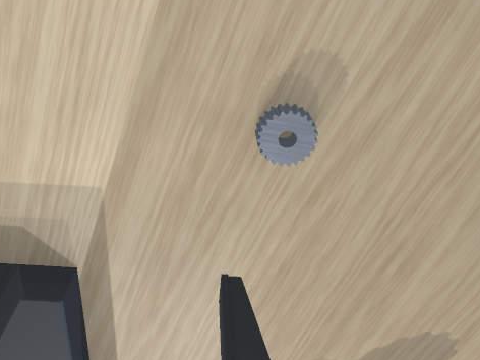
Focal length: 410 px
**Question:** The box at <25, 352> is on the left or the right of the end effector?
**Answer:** left

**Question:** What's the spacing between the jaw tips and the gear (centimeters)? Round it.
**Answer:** approx. 12cm

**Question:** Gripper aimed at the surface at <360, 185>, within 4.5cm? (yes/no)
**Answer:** no

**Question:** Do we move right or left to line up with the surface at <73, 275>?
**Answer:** left

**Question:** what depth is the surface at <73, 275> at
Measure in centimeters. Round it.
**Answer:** approx. 23cm

